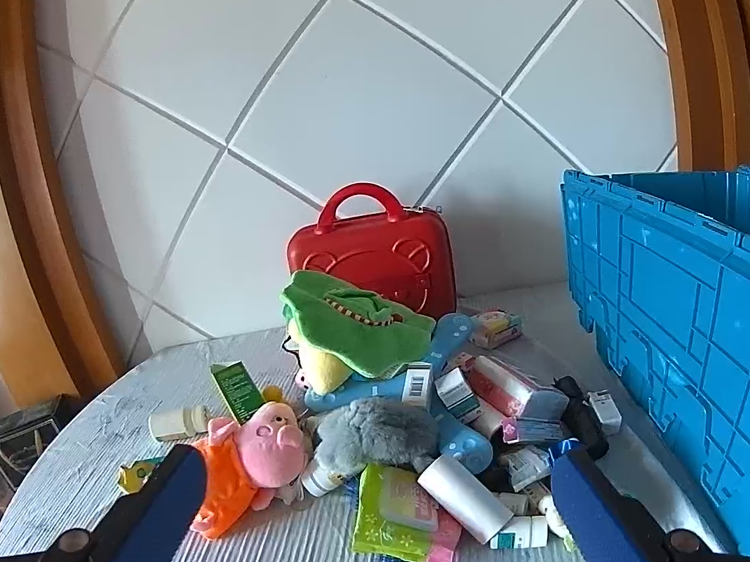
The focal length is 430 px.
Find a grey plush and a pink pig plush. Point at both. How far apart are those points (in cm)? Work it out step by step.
Grey plush: at (377, 432), depth ~ 44.6 cm
Pink pig plush: at (265, 450), depth ~ 48.3 cm
Offset across the image ~ 13.6 cm
Depth offset = 48.3 - 44.6 = 3.7 cm
Straight-line distance = sqrt(offset across the image**2 + depth offset**2) = sqrt(13.6**2 + 3.7**2) = 14.1 cm
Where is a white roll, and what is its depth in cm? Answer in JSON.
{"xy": [465, 495], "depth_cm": 40.5}
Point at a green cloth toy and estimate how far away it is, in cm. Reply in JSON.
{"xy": [356, 327], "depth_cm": 54.5}
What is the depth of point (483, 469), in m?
0.443
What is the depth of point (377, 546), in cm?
37.0
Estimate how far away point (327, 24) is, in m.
0.724
